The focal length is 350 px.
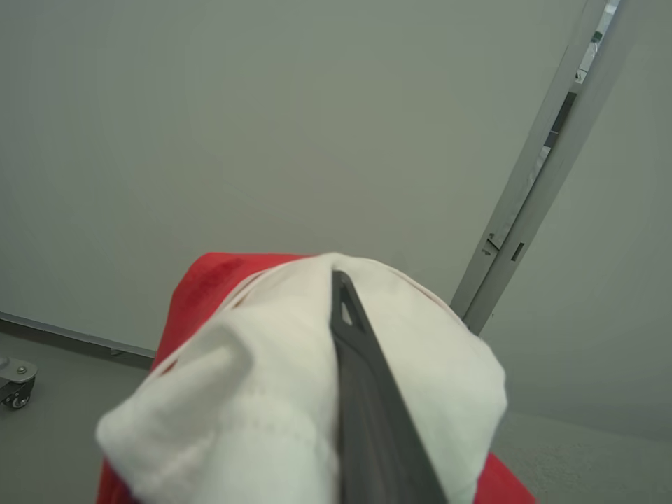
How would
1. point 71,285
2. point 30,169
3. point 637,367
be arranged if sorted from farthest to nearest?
point 637,367 → point 71,285 → point 30,169

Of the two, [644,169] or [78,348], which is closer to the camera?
[644,169]

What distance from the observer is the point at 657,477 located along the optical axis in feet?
1.22

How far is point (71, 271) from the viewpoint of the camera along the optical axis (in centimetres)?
62.4

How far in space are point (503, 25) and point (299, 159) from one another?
1.121 feet

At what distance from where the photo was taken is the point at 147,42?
47.4cm

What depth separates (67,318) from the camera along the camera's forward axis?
0.67 m

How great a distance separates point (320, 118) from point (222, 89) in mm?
154

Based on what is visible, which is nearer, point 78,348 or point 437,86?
point 437,86

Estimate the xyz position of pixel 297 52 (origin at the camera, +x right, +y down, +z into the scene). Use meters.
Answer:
(-0.055, -0.287, 0.486)

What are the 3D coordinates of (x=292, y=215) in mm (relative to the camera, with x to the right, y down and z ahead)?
(-75, -62, 587)

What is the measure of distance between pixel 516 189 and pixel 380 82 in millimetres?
281

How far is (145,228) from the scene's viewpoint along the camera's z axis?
1.942 feet

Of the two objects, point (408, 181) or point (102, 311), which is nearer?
point (408, 181)

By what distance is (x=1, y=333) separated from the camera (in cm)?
70.1

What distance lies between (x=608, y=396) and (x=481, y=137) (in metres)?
0.62

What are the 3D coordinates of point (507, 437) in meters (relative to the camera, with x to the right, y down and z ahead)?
(0.188, 0.204, 0.383)

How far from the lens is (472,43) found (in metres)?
0.49

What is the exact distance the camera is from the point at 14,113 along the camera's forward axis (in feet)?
1.67

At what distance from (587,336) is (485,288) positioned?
8.94 inches

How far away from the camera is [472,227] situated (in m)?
0.60

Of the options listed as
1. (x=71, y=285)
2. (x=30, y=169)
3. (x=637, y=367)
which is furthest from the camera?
(x=637, y=367)

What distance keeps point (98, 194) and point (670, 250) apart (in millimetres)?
999
